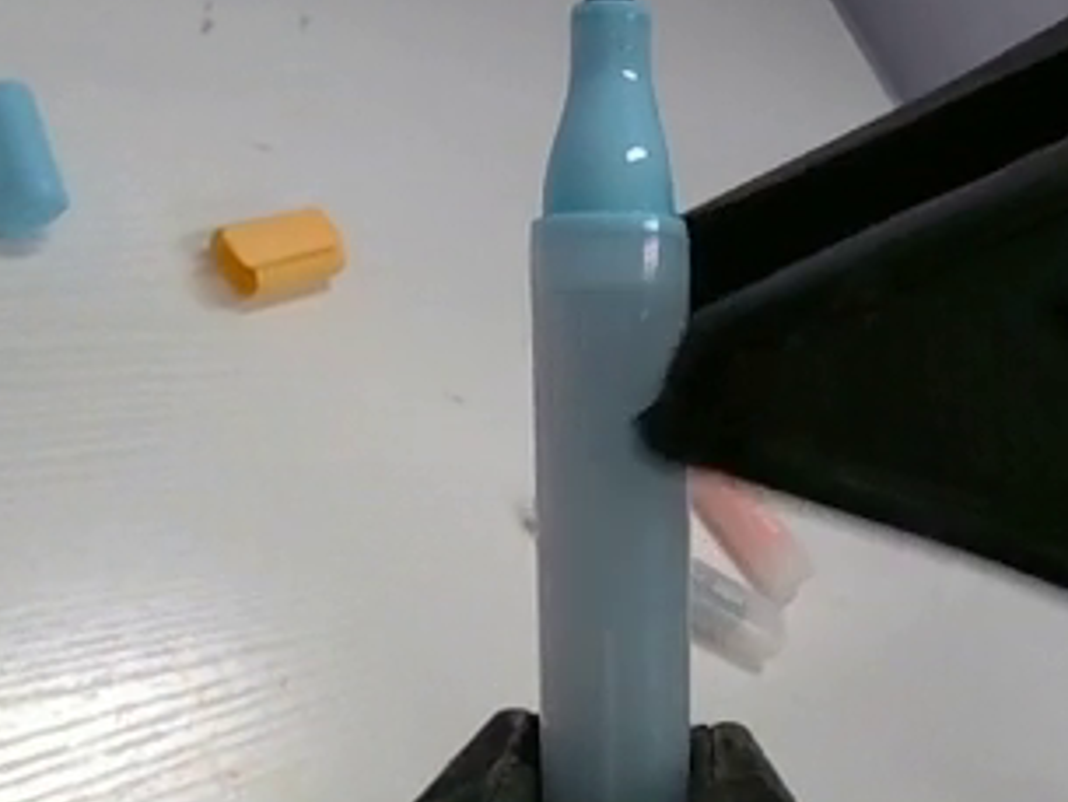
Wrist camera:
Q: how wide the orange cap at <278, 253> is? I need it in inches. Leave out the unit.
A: 1
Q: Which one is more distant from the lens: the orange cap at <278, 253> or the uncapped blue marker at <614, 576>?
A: orange cap
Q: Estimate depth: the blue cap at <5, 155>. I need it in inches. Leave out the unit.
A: 15
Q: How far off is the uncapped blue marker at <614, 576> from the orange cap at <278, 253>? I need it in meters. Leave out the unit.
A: 0.33
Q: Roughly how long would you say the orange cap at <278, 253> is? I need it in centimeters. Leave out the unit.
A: 4
